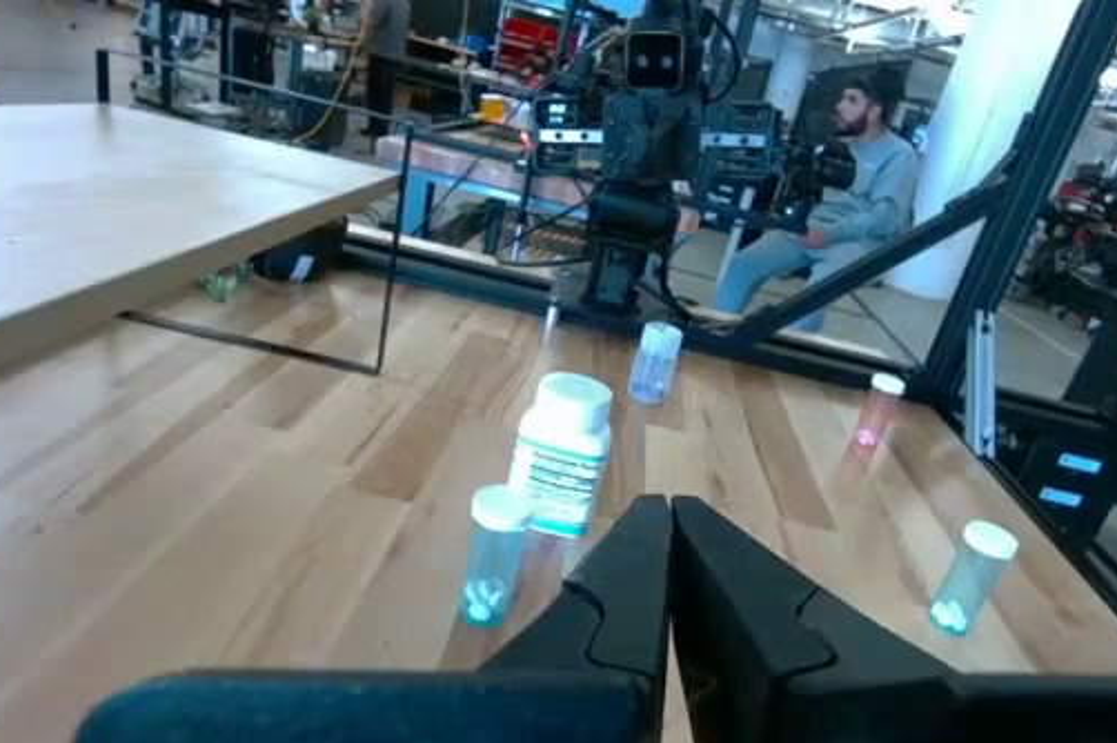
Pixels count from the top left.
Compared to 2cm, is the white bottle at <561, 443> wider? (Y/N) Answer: Y
